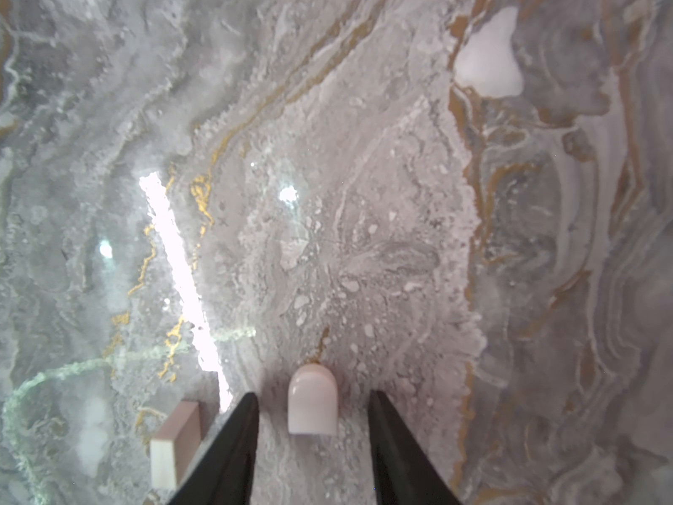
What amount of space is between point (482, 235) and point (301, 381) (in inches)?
2.77

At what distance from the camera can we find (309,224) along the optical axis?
8.8cm

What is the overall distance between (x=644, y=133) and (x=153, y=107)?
0.14 m

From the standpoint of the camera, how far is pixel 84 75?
0.258 feet

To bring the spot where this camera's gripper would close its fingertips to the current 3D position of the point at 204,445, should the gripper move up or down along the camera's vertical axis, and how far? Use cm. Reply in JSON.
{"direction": "down", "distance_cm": 1.8}

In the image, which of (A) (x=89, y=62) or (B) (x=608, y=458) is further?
(B) (x=608, y=458)

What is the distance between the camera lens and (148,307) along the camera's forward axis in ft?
0.30

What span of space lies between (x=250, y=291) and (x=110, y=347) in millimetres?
56

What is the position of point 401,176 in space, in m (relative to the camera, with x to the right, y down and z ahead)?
(0.019, -0.021, 0.086)

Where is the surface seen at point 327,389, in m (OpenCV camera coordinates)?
(-0.003, 0.041, 0.092)

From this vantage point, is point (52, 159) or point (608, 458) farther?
point (608, 458)

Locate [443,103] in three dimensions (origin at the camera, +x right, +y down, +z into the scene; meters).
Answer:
(0.030, -0.039, 0.083)

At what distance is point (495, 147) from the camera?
0.280 feet

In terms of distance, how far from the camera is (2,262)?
0.290 feet

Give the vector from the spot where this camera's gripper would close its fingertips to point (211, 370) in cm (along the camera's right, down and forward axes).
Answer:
(-3.6, -1.0, 0.1)

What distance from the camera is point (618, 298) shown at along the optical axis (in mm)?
94

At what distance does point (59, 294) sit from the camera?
91 millimetres

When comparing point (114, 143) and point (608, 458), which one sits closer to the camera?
point (114, 143)

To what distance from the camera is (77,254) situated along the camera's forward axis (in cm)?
8.8

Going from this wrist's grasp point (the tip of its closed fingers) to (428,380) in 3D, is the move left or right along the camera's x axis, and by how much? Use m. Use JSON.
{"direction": "right", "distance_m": 0.039}

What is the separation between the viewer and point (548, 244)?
0.09 m

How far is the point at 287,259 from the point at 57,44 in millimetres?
92

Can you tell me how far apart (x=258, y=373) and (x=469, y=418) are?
7.3 cm

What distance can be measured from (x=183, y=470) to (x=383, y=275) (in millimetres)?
88

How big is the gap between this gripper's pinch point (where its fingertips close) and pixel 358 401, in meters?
0.02
